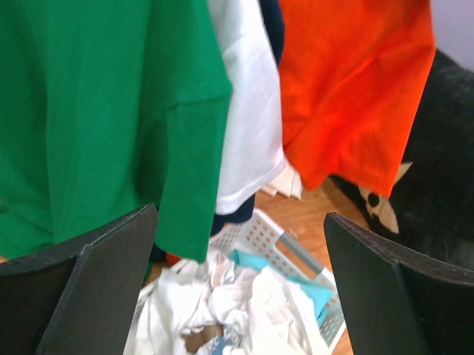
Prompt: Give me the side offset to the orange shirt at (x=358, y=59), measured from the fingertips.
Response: right: 9.9 cm

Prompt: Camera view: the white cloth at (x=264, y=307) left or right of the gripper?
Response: right

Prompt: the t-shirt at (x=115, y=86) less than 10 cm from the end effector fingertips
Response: nope

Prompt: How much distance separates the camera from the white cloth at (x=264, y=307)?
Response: ~33.8 cm

